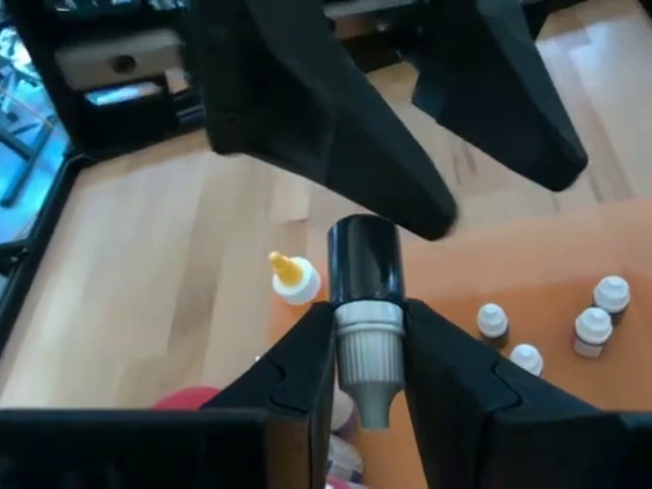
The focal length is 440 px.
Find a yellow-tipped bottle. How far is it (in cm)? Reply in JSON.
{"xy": [295, 276], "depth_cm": 26.7}
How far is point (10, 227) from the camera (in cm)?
262.6
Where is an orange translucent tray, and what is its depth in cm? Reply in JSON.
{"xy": [530, 264], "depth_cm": 32.1}
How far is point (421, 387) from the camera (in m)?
0.091
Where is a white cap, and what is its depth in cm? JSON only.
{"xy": [611, 290], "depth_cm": 24.8}
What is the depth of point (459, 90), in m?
0.140
